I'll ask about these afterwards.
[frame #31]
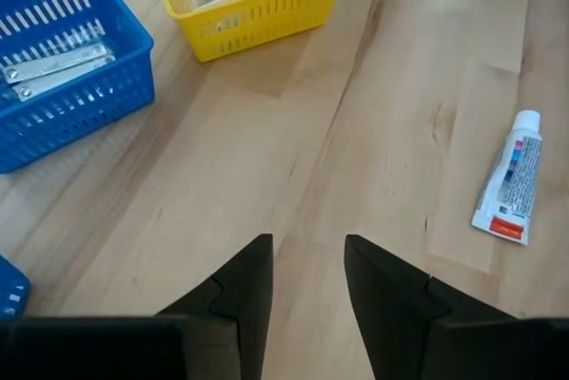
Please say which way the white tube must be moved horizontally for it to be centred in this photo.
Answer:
left
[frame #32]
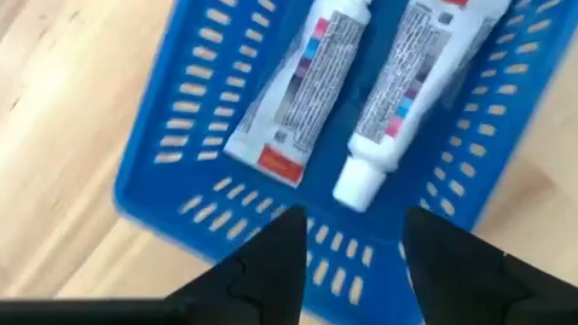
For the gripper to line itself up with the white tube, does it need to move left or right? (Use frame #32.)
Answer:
right
